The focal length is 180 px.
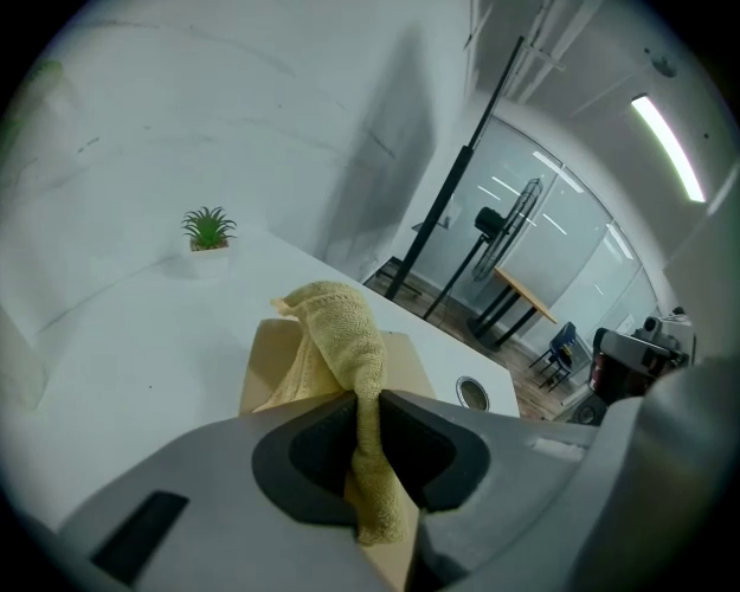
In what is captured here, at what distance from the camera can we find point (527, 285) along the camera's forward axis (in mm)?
2146

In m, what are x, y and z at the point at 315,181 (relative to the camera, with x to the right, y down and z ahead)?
(-0.144, -0.305, 0.419)

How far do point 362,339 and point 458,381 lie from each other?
0.20 m

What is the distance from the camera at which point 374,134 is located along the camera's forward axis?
1.641ft

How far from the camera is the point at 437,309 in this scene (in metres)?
2.12

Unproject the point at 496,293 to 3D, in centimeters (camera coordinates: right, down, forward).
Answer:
(186.6, -4.9, 232.3)

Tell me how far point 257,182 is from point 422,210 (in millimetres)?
2270

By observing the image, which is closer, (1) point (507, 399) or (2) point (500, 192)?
(1) point (507, 399)

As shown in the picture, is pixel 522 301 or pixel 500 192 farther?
pixel 522 301

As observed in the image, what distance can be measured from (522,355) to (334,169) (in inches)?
125.81

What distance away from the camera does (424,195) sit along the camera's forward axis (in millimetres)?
2048

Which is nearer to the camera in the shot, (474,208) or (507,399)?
(507,399)

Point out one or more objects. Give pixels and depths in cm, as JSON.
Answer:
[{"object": "book", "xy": [265, 361], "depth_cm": 11.3}, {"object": "cloth", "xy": [345, 333], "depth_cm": 11.3}]

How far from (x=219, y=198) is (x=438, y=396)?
1.466ft

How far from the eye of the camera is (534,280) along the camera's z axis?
6.814ft

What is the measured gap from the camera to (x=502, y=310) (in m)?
1.75

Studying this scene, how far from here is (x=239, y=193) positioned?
256 mm

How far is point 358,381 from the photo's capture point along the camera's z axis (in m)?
0.10
